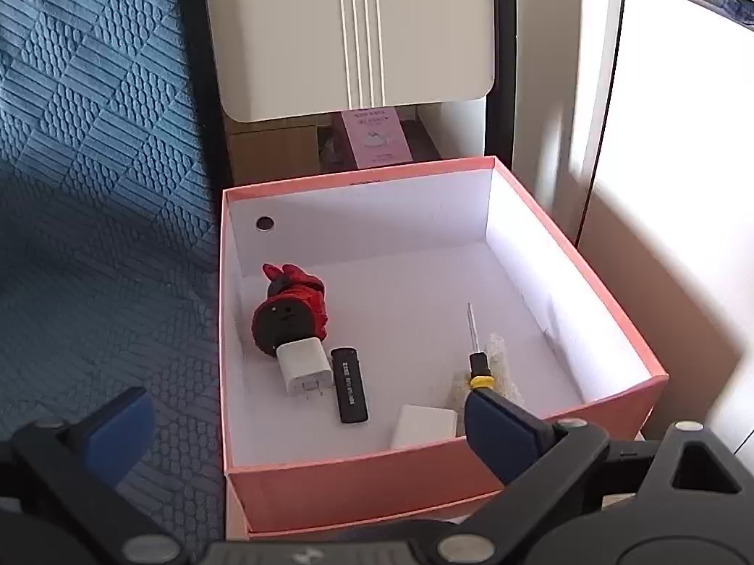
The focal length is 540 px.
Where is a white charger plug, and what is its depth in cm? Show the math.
Position in the image: (302, 372)
Endpoints: (297, 340), (311, 390)
Size in the image = sqrt((311 - 297)^2 + (390 - 340)^2) = 52 px
Actual size ≈ 4.7 cm
Distance = focal length * actual size / size in the image = 540 * 4.7 / 52 = 48.8 cm
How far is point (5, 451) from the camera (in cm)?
7.7
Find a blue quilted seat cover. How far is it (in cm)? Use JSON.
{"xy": [49, 108], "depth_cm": 50.1}
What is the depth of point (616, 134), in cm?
51.1
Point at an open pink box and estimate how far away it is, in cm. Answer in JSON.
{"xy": [621, 340], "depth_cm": 35.4}
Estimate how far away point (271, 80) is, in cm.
50.0
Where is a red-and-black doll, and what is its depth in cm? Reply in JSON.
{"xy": [291, 307], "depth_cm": 47.4}
